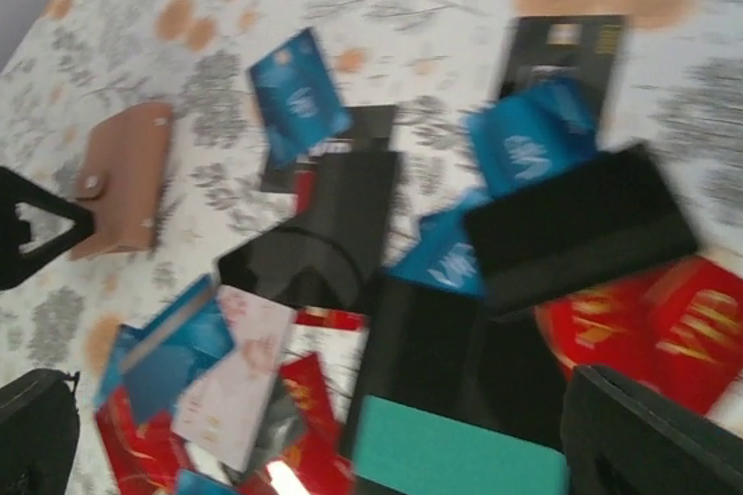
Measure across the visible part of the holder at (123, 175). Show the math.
Real size ~ 11.1 cm
Edges: (108, 254), (132, 105)
Apparent size = sqrt((132 - 108)**2 + (254 - 105)**2) = 151 px
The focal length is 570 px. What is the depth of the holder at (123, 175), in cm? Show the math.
Distance from the camera = focal length * real size / apparent size = 570 * 11.1 / 151 = 41.9 cm
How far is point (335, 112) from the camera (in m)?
0.334
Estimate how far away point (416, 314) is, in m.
0.267
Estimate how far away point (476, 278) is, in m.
0.257
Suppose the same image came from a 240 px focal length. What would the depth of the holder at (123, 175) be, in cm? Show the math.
Distance from the camera = focal length * real size / apparent size = 240 * 11.1 / 151 = 17.6 cm
